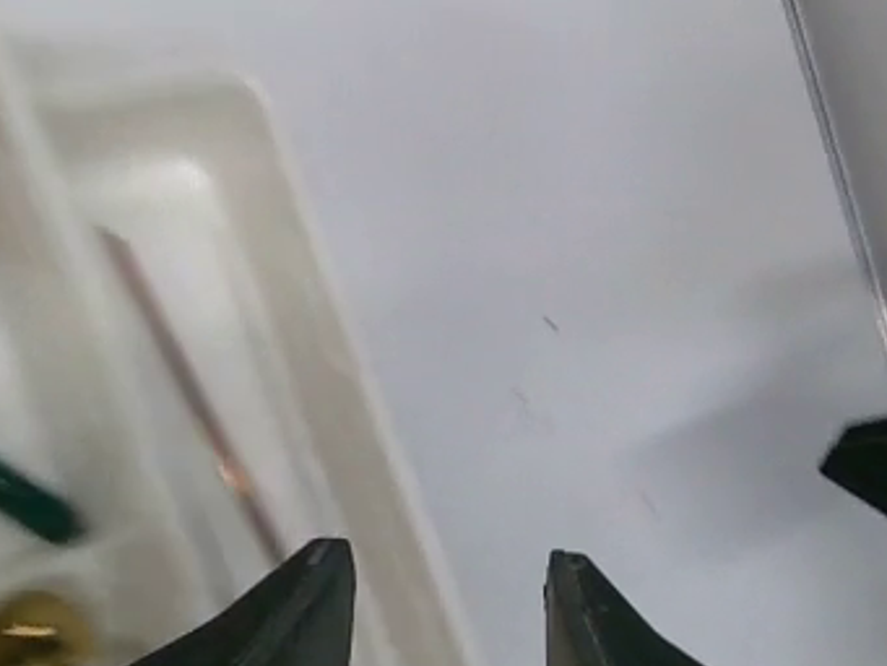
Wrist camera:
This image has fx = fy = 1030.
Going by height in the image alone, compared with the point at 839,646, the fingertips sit higher.
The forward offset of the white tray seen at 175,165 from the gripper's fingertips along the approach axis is 0.261 m.
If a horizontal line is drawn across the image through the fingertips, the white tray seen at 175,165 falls above it.
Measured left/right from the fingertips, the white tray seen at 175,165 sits 0.118 m left.
